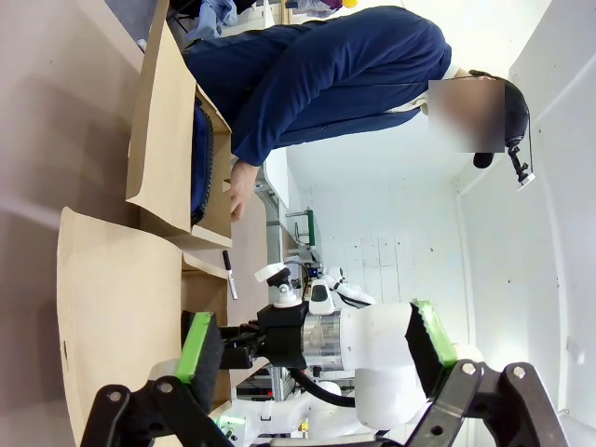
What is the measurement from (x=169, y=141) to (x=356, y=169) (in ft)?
11.78

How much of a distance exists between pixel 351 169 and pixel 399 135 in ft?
2.51

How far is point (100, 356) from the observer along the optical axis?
24.4 centimetres

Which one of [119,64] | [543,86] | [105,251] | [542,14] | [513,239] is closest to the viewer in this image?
[105,251]

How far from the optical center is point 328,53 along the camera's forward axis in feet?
2.00

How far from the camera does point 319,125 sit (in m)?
0.81

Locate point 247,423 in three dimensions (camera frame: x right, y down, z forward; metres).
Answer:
(-0.159, 0.611, 0.932)

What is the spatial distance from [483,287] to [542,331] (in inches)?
45.64

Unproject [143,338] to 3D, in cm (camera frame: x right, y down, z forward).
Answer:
(-15.9, 11.3, 31.1)

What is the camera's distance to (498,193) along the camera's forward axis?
3.16 metres

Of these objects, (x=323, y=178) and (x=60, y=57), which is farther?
(x=323, y=178)

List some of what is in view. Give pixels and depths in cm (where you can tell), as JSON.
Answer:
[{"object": "box", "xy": [159, 140], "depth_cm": 35.0}, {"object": "navy pouch", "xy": [200, 158]}]

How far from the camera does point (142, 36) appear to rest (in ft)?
5.52

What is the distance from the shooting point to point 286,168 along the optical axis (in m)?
2.13

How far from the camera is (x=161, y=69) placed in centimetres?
33.9

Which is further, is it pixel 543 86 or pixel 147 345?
pixel 543 86

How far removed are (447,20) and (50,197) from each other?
2.83 metres

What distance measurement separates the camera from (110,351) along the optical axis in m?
0.26
